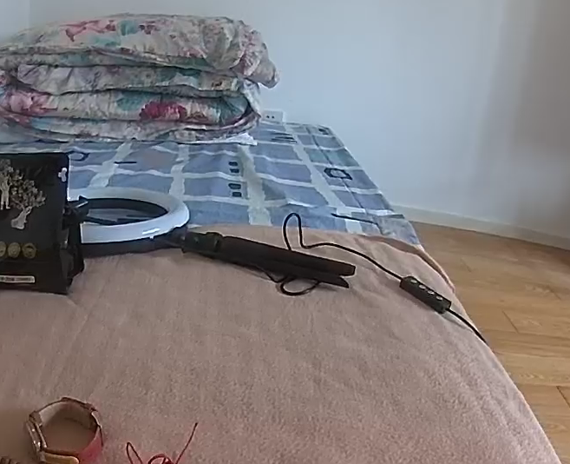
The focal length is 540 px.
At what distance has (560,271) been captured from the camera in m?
1.782

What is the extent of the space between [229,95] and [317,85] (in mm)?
555

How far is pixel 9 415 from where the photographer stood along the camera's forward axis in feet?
1.163

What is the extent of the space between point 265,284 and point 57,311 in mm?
234

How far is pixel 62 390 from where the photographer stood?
39.2 centimetres

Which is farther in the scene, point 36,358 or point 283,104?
point 283,104

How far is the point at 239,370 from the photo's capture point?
452 millimetres

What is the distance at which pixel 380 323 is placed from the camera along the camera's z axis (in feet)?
1.857

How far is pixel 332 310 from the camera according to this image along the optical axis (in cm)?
57.7

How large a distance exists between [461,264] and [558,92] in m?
0.826

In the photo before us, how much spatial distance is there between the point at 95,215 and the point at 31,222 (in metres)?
0.265

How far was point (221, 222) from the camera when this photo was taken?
81.2cm

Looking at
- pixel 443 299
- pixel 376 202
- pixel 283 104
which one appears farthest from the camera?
pixel 283 104

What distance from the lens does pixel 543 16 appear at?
170.7 cm

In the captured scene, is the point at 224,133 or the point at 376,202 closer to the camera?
the point at 376,202

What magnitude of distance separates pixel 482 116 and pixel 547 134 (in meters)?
0.289

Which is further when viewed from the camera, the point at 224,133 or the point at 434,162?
the point at 434,162

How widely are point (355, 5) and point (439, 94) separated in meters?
0.419

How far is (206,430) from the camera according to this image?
1.228ft

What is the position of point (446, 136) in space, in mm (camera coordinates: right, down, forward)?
(578, -361, 1861)

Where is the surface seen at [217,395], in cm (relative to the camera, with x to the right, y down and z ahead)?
(-5.4, 13.1, 41.3)

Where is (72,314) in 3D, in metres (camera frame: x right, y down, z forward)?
(-0.214, 0.078, 0.504)

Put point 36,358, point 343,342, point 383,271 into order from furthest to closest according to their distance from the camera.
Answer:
point 383,271
point 343,342
point 36,358
